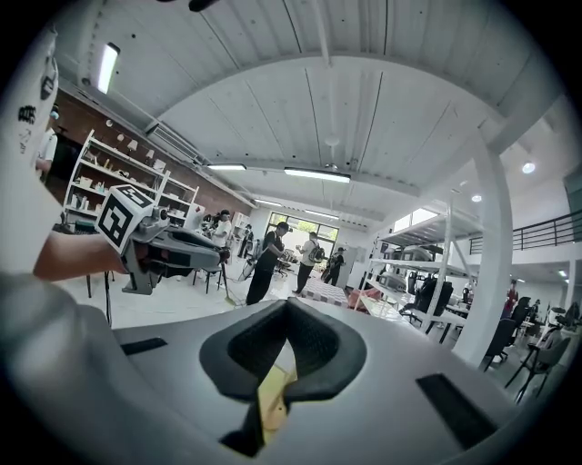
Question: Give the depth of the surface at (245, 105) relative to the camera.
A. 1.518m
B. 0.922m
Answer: A.

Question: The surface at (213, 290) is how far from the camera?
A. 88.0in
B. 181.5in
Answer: A.

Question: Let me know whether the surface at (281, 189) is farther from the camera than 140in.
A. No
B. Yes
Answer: B.

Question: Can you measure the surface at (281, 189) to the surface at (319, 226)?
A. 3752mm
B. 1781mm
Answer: B.

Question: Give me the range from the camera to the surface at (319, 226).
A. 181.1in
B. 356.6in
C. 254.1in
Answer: A.

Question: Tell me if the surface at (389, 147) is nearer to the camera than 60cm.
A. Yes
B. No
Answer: B.

